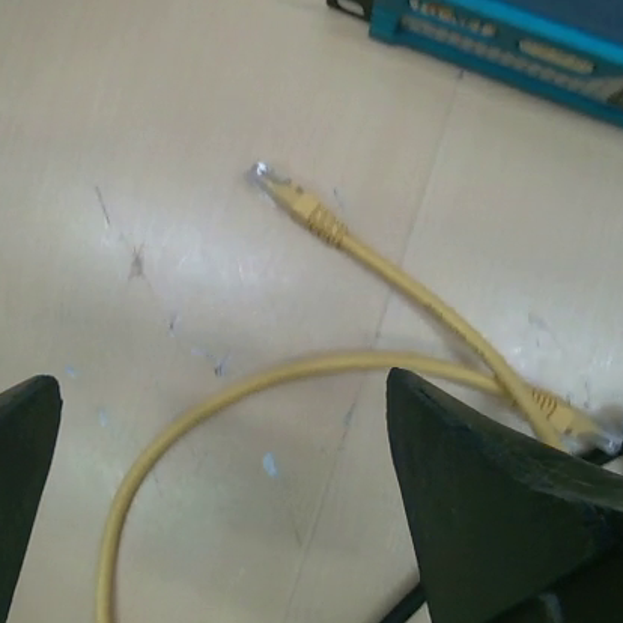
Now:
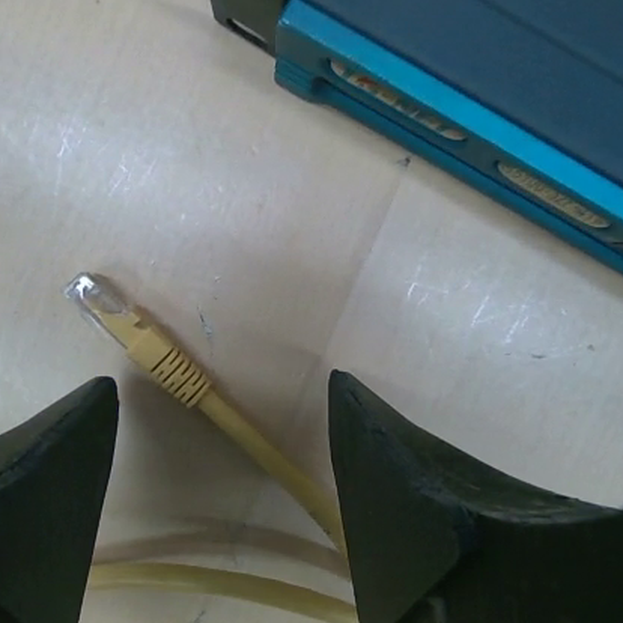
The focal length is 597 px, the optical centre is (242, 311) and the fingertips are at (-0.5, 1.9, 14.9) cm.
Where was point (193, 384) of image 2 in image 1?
[334, 229]
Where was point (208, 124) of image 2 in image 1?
[328, 69]
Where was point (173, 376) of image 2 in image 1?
[321, 225]
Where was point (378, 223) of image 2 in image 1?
[446, 117]
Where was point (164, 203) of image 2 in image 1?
[304, 121]
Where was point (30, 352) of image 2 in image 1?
[220, 228]
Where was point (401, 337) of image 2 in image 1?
[471, 193]
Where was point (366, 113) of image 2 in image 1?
[430, 46]
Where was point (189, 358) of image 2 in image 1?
[329, 215]
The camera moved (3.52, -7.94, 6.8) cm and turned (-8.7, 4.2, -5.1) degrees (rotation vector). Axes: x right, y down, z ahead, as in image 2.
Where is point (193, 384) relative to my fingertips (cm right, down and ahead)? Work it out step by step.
In image 1: (334, 229)
Lens distortion: small
Without the rotation = (334, 229) rotated by (8.7, -4.2, 5.1) degrees = (303, 142)
Disparity in y = 142 - 384 = -242 px
Pixels from centre = 142 - 311 = -169 px
Depth = (focal length × move down - pixels from centre × move ahead) / disparity = (597 × (-7.94) - (-169) × 6.8) / (-242) = (-4740.18 - (-1149.2)) / (-242) = -3590.98 / (-242) = 14.8 cm
Right of the camera = (x - centre x) × depth / focal length = (193 - 242) × 14.8 / 597 = -1.2 cm
Down from the camera = (y - centre y) × depth / focal length = (384 - 311) × 14.8 / 597 = 1.8 cm
Offset = (right, down, depth) - fingertips = (-1.2, 1.8, 14.8) - (-0.5, 1.9, 14.9) = (-0.7, -0.1, -0.1) cm
Between the fingers? yes
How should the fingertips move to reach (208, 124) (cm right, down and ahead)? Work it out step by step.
In image 1: (328, 69)
Lens distortion: small
Without the rotation = (328, 69) rotated by (8.7, -4.2, 5.1) degrees = (315, -34)
Disparity in y = -34 - 124 = -158 px
Pixels from centre = -34 - 311 = -345 px
Depth = (focal length × move down - pixels from centre × move ahead) / disparity = (597 × (-7.94) - (-345) × 6.8) / (-158) = (-4740.18 - (-2346)) / (-158) = -2394.18 / (-158) = 15.2 cm
Right of the camera = (x - centre x) × depth / focal length = (208 - 242) × 15.2 / 597 = -0.9 cm
Down from the camera = (y - centre y) × depth / focal length = (124 - 311) × 15.2 / 597 = -4.8 cm
Offset = (right, down, depth) - fingertips = (-0.9, -4.8, 15.2) - (-0.5, 1.9, 14.9) = (-0.4, -6.7, 0.3) cm
Between the fingers? no
